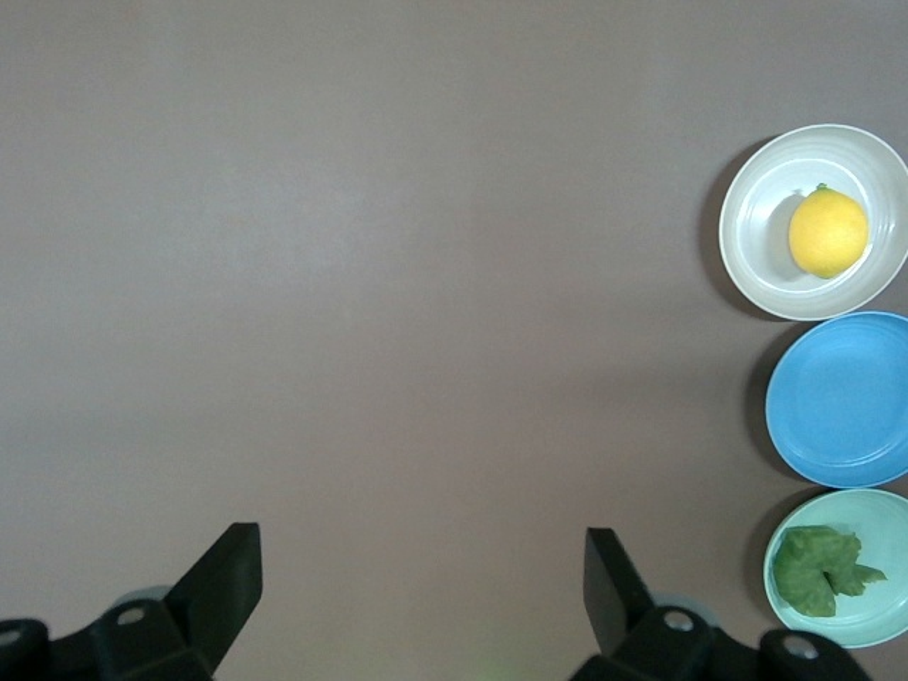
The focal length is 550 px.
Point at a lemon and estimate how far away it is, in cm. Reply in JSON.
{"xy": [826, 231], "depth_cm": 52.8}
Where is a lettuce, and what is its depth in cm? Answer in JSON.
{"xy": [823, 569], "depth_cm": 62.3}
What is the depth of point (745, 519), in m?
0.643
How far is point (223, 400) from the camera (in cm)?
64.3
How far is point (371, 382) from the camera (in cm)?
63.3
